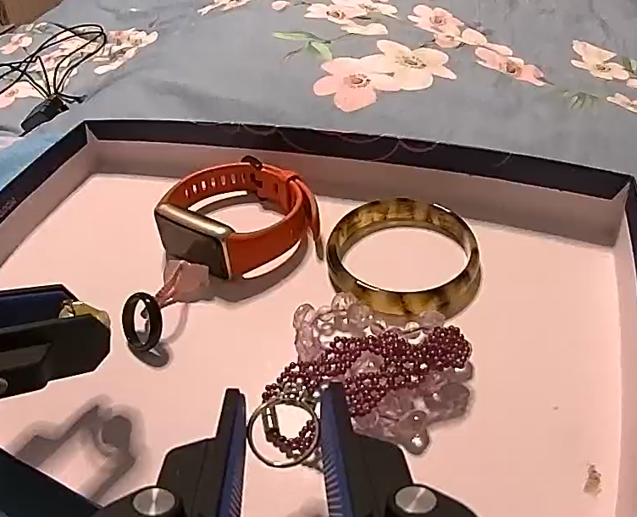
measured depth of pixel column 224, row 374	7.1 inches
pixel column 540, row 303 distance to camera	7.5 inches
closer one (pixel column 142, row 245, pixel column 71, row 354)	pixel column 71, row 354
